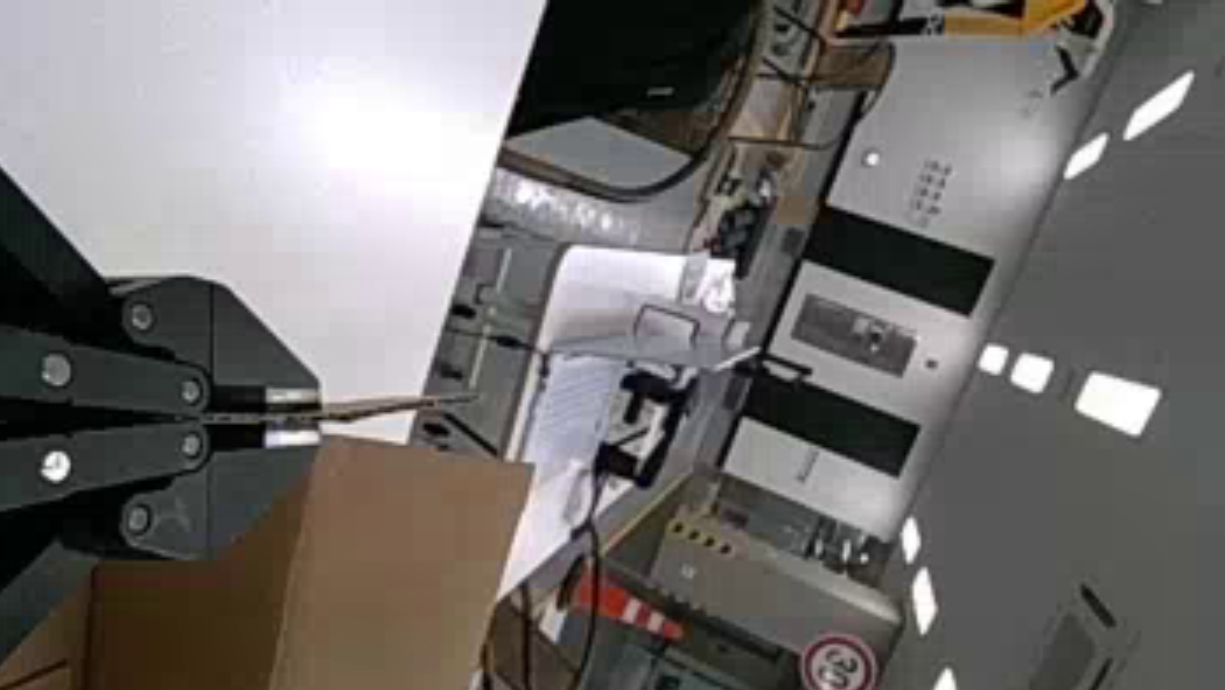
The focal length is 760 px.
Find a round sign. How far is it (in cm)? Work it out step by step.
Location: (841, 670)
Edges: (803, 668), (876, 668)
Span in pixels = 876 - 803 = 73 px
Real span ≈ 44.8 cm
Distance from the camera = focal length × real span / span in pixels = 760 × 44.8 / 73 = 466.4 cm
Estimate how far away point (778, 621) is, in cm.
806.7
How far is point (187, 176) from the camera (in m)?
0.31
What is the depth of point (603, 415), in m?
1.38
